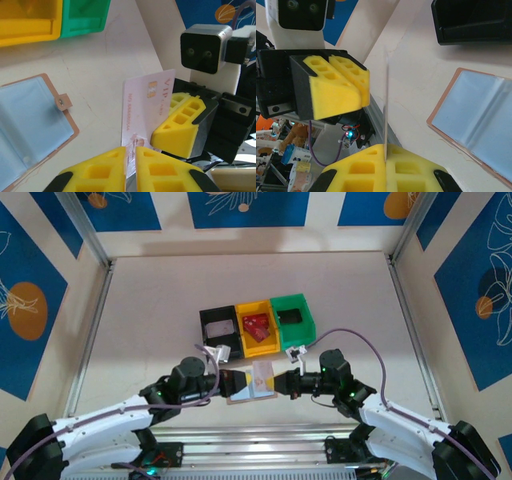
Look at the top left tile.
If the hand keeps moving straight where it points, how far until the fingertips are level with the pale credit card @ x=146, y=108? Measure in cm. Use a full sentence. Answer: Along where the gripper points, the separation between its tips and the pale credit card @ x=146, y=108 is 2.9cm.
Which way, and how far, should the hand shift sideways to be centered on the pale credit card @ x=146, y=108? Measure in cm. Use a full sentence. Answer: The left/right gap between the gripper fingers and the pale credit card @ x=146, y=108 measures 1.1cm to the right.
